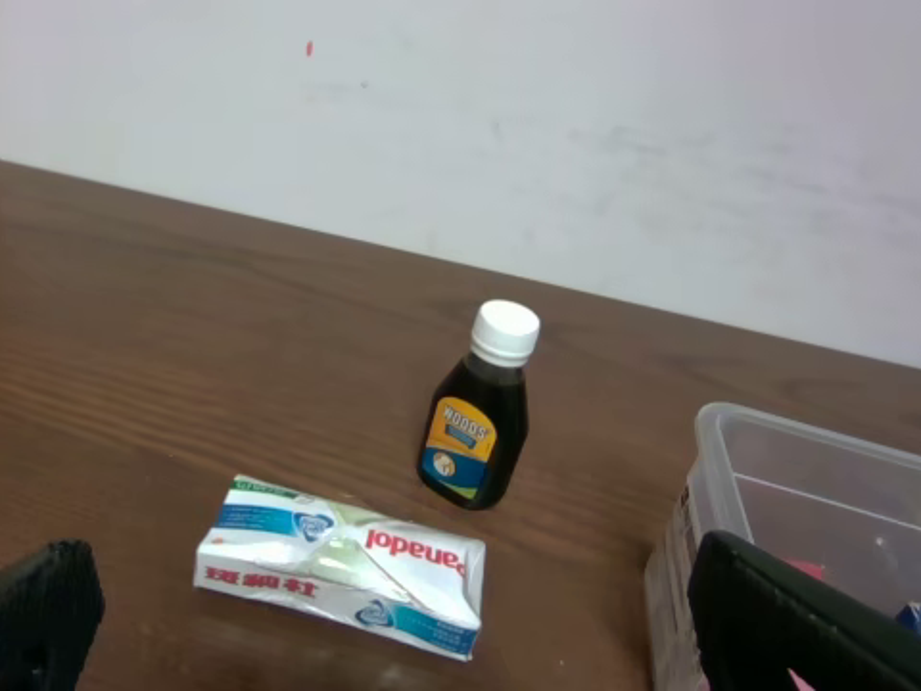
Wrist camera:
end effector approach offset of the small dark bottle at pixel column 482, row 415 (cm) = 19.2
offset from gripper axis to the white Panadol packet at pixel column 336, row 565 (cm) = left 1.8 / down 12.3
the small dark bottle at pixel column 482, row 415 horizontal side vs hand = right
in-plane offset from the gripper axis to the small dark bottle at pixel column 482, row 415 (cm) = right 5.0 / down 9.4
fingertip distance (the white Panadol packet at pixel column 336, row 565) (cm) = 17.3
